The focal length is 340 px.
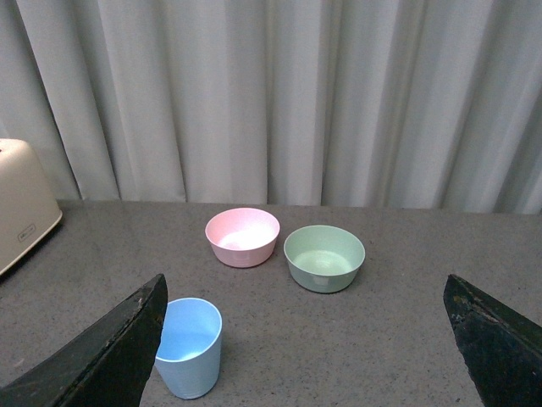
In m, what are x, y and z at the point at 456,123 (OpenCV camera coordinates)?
(0.335, -0.153, 0.608)

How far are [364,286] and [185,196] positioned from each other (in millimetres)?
417

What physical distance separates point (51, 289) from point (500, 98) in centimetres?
80.9

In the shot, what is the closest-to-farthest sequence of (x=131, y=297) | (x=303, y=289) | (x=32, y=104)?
(x=131, y=297) < (x=303, y=289) < (x=32, y=104)

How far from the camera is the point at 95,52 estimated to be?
1.874 feet

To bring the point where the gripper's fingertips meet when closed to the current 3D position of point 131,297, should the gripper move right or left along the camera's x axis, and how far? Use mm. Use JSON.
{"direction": "left", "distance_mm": 44}

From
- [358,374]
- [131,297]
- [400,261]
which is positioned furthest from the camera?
[400,261]

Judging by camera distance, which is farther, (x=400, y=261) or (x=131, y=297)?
(x=400, y=261)

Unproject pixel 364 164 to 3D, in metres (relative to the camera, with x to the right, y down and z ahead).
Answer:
(0.184, -0.084, 0.666)

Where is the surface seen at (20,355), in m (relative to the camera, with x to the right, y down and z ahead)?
(-0.298, 0.176, 0.397)

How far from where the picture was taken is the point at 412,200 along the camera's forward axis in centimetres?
71.0

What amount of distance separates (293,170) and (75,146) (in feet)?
1.375

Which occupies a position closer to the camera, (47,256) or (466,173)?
(47,256)

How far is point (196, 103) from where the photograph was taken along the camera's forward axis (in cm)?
60.9

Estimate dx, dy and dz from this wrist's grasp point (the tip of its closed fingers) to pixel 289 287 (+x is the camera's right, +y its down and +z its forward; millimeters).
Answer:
(18, 93, 390)

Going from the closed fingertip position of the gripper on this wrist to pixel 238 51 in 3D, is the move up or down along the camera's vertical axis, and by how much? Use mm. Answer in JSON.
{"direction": "up", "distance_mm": 277}

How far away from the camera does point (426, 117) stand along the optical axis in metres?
0.625

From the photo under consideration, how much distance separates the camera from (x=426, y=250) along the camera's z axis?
22.26 inches

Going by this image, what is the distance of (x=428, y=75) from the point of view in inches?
23.31

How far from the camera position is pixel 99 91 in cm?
60.7

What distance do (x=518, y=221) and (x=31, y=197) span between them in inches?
34.64

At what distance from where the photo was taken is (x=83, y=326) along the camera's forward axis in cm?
43.2

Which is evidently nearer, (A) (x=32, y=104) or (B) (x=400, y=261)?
(B) (x=400, y=261)

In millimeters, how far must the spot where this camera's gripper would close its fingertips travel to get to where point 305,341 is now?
342

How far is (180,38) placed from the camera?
0.558 metres

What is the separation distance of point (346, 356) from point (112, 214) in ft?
1.690

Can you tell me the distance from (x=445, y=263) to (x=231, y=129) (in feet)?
1.411
